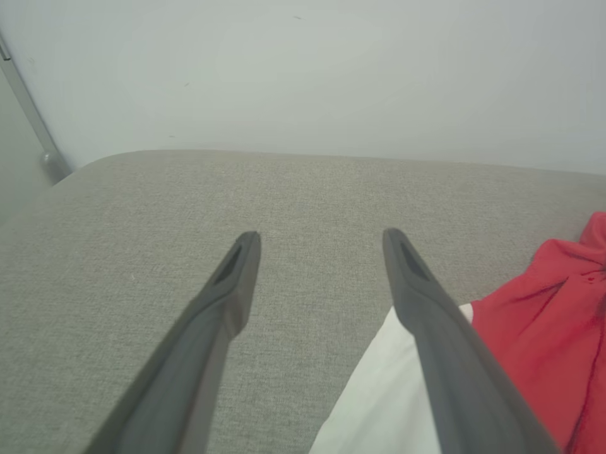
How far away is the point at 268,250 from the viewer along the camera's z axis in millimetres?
293

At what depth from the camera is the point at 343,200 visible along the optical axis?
35.7cm

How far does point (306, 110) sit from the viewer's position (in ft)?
1.987

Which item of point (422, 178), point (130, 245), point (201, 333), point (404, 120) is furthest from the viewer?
point (404, 120)

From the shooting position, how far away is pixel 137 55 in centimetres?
58.2

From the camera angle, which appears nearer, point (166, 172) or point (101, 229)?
point (101, 229)

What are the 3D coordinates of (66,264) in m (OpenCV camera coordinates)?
(-0.213, 0.034, 0.295)

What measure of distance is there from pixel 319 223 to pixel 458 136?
0.445m

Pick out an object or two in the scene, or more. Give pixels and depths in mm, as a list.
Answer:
- garment (596,328): 194 mm

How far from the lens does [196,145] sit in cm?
69.1

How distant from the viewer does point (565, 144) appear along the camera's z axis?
1.891ft

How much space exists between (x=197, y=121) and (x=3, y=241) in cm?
40.6

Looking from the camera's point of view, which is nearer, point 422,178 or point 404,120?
point 422,178

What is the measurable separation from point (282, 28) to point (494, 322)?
54.5 cm

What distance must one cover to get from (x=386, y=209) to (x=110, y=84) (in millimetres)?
611

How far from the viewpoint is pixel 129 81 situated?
0.617 metres

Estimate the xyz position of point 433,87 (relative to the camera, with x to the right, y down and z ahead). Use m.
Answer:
(0.244, -0.263, 0.545)

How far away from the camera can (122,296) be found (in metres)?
0.263
